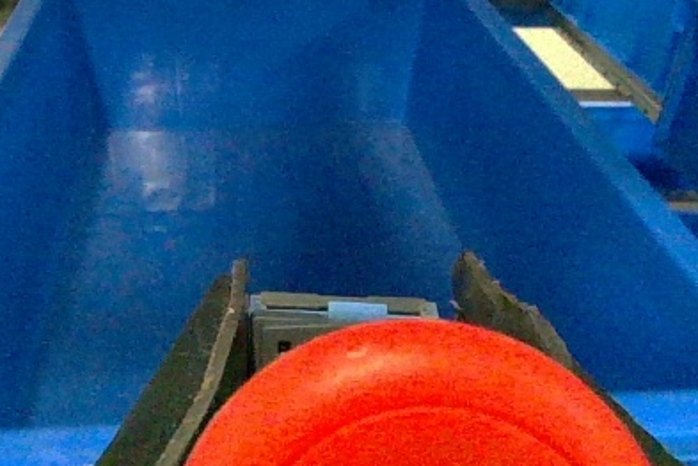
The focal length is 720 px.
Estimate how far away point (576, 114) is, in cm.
41.1
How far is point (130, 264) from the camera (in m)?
0.553
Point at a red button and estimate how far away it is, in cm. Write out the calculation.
Pixel: (423, 454)
Opposite edges: (201, 434), (633, 434)
Size in pixels = 633 - 201 = 432 px
True size ≈ 3.7 cm
Depth = focal length · true size / size in pixels = 720 · 3.7 / 432 = 6.2 cm
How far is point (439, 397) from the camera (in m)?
0.061
